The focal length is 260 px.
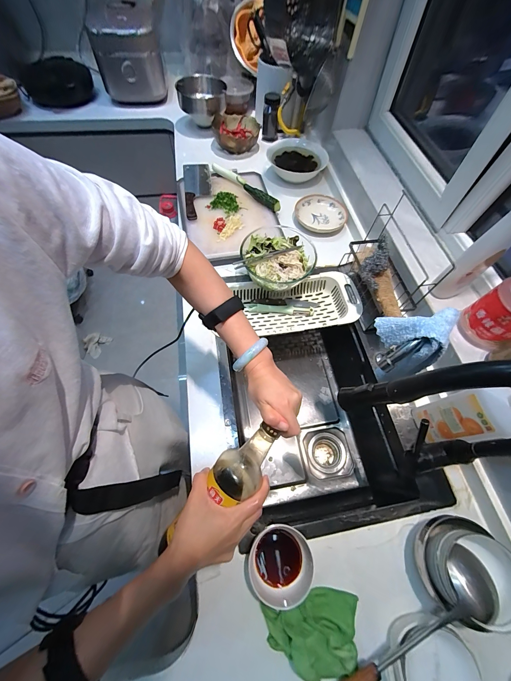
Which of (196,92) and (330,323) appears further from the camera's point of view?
(196,92)

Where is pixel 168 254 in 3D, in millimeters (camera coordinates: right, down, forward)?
(-112, -111, 331)

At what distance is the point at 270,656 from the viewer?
427 mm

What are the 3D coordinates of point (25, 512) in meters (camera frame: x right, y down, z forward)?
(-0.213, 0.159, 0.238)

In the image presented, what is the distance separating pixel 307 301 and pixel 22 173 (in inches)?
29.12

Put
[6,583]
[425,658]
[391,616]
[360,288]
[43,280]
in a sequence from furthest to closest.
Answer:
[360,288] > [391,616] > [425,658] > [6,583] > [43,280]

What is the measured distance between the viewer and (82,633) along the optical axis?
0.855 feet

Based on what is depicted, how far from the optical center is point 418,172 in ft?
2.635

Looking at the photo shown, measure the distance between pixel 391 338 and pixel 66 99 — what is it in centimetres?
181.7

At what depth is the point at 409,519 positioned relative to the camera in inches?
20.64

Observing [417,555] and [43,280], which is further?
[417,555]

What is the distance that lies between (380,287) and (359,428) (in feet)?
1.414

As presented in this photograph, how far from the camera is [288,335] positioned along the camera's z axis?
3.114 feet

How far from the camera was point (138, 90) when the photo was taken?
1.165 m

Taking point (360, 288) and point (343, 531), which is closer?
point (343, 531)

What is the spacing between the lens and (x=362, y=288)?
73.7 centimetres

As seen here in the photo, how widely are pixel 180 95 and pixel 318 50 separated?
56.9cm

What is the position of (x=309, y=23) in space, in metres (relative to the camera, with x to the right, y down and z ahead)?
(0.167, -0.974, 0.790)

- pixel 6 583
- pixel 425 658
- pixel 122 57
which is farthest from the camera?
pixel 122 57

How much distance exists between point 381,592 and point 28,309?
69.7cm

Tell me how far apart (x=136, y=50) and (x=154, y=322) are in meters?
1.238

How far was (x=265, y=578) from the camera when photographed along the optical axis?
460mm

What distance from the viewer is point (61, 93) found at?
4.047 feet
